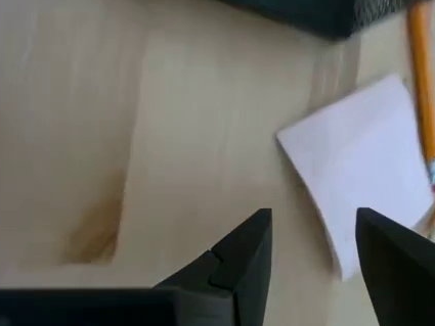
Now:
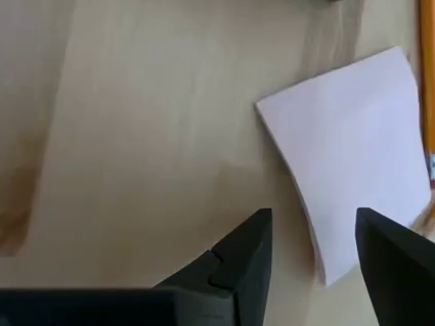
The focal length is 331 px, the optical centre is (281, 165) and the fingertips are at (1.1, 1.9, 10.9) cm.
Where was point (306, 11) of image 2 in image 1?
[312, 55]
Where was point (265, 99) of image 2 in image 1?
[284, 130]
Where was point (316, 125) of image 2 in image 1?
[326, 147]
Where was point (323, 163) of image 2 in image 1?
[333, 177]
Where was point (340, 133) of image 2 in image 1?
[346, 151]
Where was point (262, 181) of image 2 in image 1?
[284, 195]
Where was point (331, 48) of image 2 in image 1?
[334, 83]
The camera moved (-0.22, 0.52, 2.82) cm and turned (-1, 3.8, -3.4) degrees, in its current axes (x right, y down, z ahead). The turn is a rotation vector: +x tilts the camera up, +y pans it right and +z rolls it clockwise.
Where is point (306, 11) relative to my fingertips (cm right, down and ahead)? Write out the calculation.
Same point in image 1: (312, 55)
Lens distortion: small
With the camera's turn undone = (312, 55) rotated by (1, -3.8, 3.4) degrees = (297, 50)
Disparity in y = 50 - 11 = 39 px
Pixels from centre = 50 - 165 = -115 px
Depth = (focal length · move down - pixels from centre · move ahead) / disparity = (331 · 0.52 - (-115) · 2.82) / 39 = (172.12 - (-324.3)) / 39 = 496.42 / 39 = 12.7 cm
Right of the camera = (x - centre x) · depth / focal length = (306 - 281) · 12.7 / 331 = 1.0 cm
Down from the camera = (y - centre y) · depth / focal length = (11 - 165) · 12.7 / 331 = -5.9 cm
Offset = (right, down, depth) - fingertips = (1.0, -5.9, 12.7) - (1.1, 1.9, 10.9) = (-0.1, -7.8, 1.8) cm
Between the fingers? no
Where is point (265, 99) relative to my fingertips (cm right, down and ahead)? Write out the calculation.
Same point in image 1: (284, 130)
Lens distortion: small
With the camera's turn undone = (284, 130) rotated by (1, -3.8, 3.4) degrees = (264, 124)
Disparity in y = 124 - 99 = 25 px
Pixels from centre = 124 - 165 = -41 px
Depth = (focal length · move down - pixels from centre · move ahead) / disparity = (331 · 0.52 - (-41) · 2.82) / 25 = (172.12 - (-115.62)) / 25 = 287.74 / 25 = 11.5 cm
Right of the camera = (x - centre x) · depth / focal length = (265 - 281) · 11.5 / 331 = -0.6 cm
Down from the camera = (y - centre y) · depth / focal length = (99 - 165) · 11.5 / 331 = -2.3 cm
Offset = (right, down, depth) - fingertips = (-0.6, -2.3, 11.5) - (1.1, 1.9, 10.9) = (-1.7, -4.2, 0.6) cm
Between the fingers? no
